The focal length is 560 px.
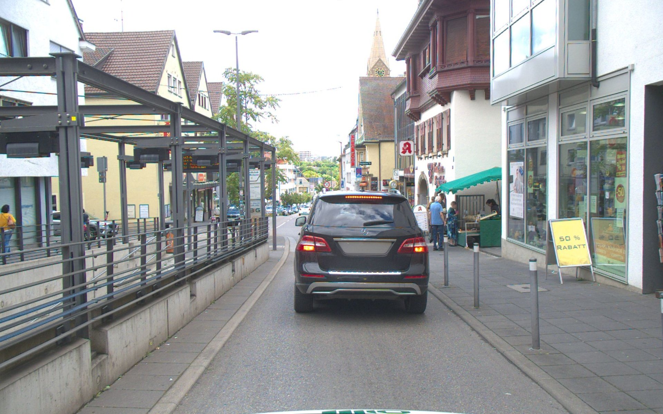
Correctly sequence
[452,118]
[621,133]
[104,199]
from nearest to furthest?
[621,133] → [452,118] → [104,199]

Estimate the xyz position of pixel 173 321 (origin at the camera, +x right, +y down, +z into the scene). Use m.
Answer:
(-1.89, 1.31, 6.47)

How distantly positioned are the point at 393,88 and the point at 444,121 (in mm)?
38163

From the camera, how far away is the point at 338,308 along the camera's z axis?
812cm

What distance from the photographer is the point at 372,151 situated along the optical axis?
56.9m

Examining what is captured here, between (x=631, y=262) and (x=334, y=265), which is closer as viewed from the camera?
(x=334, y=265)

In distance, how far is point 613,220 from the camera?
1053cm

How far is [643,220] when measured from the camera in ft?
28.8

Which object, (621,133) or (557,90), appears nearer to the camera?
(621,133)

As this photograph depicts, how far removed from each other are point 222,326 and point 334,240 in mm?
1781

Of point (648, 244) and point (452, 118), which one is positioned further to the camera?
point (452, 118)

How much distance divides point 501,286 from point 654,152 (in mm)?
3327

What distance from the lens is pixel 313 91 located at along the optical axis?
34242mm

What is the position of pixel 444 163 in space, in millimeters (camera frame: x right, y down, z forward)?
(4515, -1620, 23496)

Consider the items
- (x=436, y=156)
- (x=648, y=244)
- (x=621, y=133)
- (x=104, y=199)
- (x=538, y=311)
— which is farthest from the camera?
(x=104, y=199)

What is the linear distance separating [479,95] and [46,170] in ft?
57.3

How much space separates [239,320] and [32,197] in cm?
1838

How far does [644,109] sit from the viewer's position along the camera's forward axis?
865cm

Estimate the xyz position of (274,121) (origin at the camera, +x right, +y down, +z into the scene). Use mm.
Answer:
(-2692, -3369, 24107)

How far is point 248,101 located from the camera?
25.5 m

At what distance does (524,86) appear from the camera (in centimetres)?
1186

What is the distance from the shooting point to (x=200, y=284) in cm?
772

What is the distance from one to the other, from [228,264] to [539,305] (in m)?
5.22
